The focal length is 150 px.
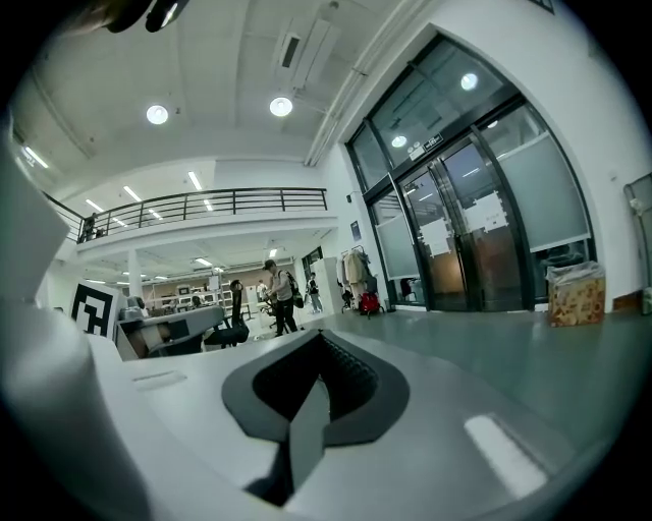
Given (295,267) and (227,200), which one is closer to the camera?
(227,200)

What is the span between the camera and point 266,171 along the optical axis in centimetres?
384.2

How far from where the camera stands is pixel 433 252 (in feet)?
7.209

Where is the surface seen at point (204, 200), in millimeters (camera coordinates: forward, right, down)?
(3017, -2932, -1298)

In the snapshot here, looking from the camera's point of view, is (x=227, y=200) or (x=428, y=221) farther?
(x=227, y=200)

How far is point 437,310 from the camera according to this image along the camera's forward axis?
218.4 centimetres

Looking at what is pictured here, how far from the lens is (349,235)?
3.712 meters

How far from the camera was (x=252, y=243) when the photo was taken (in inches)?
164.58

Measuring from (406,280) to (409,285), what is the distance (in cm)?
10.8

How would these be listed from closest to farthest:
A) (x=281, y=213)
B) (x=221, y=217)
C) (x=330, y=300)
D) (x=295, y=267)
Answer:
(x=221, y=217)
(x=281, y=213)
(x=330, y=300)
(x=295, y=267)

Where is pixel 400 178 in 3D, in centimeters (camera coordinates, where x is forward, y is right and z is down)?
(247.7, 136.4, -139.5)

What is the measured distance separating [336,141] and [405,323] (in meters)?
4.408

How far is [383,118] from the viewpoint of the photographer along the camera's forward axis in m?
2.504

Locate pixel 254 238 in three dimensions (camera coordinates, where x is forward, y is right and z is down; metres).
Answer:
(3.729, -1.851, -0.417)

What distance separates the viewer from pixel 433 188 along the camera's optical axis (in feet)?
6.574

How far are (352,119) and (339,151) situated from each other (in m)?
0.847

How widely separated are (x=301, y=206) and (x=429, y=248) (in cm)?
321.5

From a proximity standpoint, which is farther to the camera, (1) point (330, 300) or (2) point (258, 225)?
(1) point (330, 300)

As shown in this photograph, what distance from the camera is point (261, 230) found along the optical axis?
10.651 feet

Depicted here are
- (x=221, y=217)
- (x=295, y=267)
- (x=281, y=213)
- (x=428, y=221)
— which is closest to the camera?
(x=428, y=221)

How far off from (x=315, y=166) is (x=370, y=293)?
13.738 feet

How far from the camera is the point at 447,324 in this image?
64.87 inches

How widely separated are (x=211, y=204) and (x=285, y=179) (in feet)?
6.818
